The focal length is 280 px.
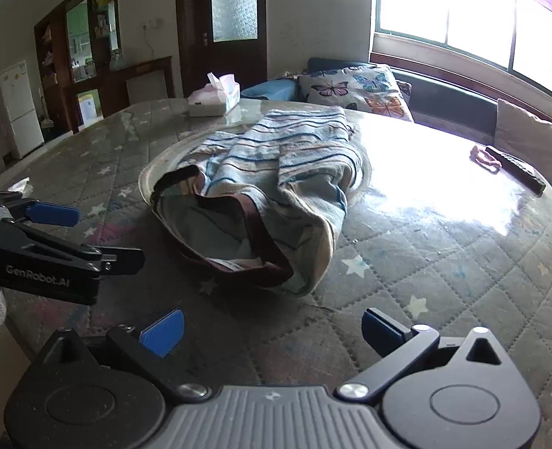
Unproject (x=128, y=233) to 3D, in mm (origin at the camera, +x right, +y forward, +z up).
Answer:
(-146, 245, -7)

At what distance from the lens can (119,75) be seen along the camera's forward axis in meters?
1.747

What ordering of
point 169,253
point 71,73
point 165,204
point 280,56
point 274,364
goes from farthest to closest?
point 71,73
point 280,56
point 165,204
point 169,253
point 274,364

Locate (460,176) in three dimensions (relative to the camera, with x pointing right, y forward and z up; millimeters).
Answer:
(293, 361, 82)

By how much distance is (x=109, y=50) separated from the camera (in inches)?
93.39

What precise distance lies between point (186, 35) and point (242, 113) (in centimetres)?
220.7

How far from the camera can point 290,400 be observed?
0.050m

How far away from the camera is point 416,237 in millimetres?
243

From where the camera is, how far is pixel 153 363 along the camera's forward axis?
63mm

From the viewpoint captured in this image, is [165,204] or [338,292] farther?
[165,204]

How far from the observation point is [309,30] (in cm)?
164.8

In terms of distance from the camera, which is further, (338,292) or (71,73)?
(71,73)

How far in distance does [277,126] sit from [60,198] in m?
0.357

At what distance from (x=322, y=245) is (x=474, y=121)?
1.947 m

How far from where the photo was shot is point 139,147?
431 mm

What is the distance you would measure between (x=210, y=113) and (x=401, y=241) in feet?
1.541

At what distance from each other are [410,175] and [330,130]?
0.130 m

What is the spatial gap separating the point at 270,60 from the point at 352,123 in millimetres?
1752

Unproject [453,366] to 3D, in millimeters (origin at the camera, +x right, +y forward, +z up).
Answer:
(49, 56, -37)

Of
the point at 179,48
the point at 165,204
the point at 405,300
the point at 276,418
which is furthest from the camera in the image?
the point at 179,48

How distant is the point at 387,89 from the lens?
1401 mm

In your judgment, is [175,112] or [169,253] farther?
[175,112]

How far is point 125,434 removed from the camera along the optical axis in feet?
0.113
